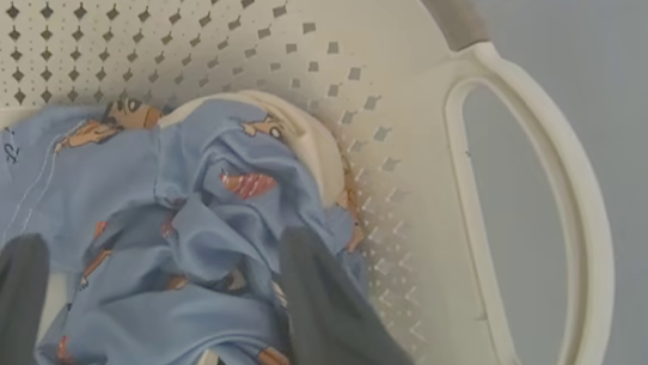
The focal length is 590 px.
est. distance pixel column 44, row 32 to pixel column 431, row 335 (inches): 7.0
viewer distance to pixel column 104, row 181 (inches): 8.1
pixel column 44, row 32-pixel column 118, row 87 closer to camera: pixel column 44, row 32
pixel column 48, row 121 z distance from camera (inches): 9.1
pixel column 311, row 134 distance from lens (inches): 8.8
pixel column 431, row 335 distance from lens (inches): 8.7
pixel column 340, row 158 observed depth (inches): 9.2
